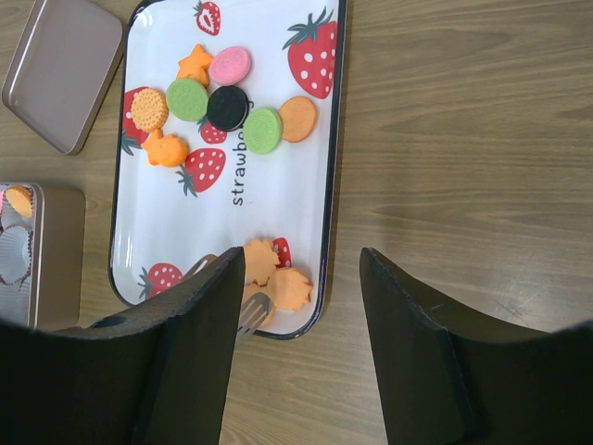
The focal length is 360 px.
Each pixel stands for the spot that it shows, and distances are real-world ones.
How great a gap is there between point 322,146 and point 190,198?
15.7cm

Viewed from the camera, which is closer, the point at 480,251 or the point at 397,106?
the point at 480,251

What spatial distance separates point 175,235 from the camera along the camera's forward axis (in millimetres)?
397

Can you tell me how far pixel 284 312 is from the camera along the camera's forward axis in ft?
1.102

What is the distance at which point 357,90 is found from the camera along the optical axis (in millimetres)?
326

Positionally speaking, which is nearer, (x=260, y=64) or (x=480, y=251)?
(x=480, y=251)

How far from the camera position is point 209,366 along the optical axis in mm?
100

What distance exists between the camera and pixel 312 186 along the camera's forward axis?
13.14 inches

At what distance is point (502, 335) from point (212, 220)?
337 millimetres

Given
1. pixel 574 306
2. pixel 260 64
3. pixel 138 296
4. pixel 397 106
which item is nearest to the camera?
pixel 574 306

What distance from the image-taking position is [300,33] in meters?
0.341

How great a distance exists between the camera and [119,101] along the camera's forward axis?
1.449ft

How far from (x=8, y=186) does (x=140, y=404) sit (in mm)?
551

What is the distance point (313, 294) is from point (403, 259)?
0.084 meters

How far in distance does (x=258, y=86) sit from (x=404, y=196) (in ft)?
0.585

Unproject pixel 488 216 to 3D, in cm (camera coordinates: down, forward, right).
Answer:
(-0.7, 28.2, 14.8)

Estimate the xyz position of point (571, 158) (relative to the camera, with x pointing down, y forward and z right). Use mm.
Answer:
(-50, 263, 199)

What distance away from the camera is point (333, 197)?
324 mm

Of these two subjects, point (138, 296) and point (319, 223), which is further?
point (138, 296)

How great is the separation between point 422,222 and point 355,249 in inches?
2.46

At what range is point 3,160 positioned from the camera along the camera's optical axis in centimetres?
53.1

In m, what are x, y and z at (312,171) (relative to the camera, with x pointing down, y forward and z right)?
(-0.050, 0.334, 0.011)

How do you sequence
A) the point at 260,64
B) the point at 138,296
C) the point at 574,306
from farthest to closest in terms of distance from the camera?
the point at 138,296 > the point at 260,64 > the point at 574,306
